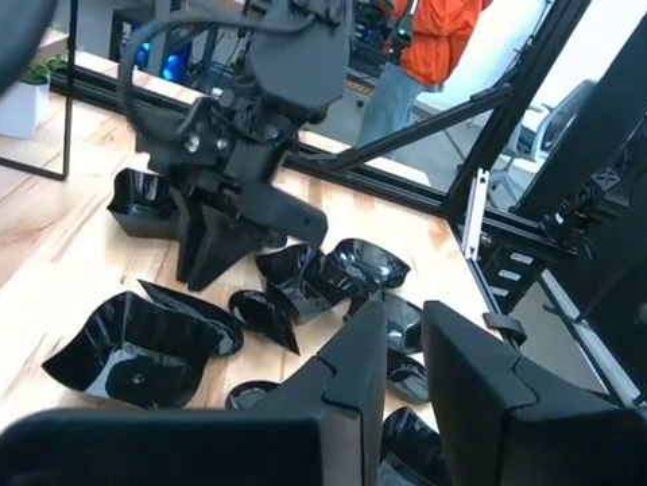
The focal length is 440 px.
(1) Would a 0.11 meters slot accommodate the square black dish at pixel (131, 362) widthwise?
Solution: yes
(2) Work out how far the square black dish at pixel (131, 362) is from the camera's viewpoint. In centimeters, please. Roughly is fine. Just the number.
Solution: 32
